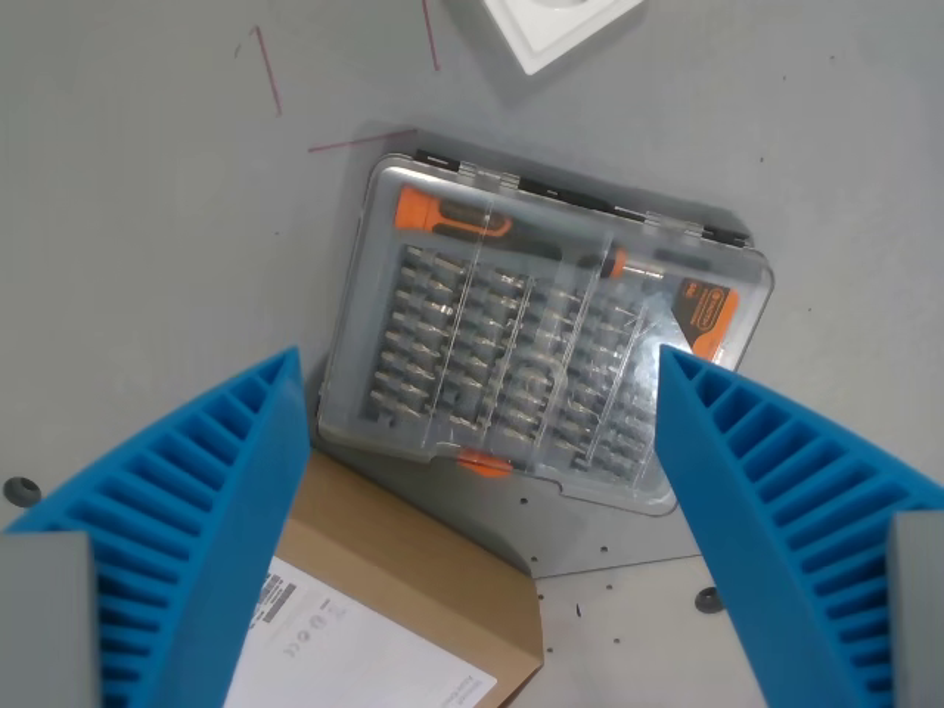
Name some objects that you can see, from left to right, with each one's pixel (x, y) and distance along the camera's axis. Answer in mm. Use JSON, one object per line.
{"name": "brown cardboard box", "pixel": [342, 530], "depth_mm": 388}
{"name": "clear plastic screwdriver set", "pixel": [497, 325], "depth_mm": 383}

